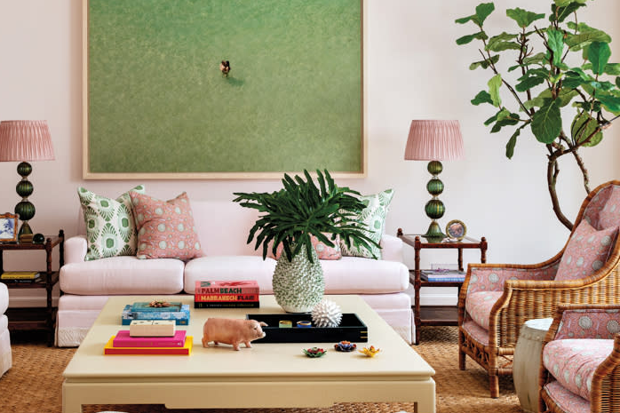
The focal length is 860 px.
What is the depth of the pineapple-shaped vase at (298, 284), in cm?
364.6
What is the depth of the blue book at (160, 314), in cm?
355.6
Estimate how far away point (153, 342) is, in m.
3.21
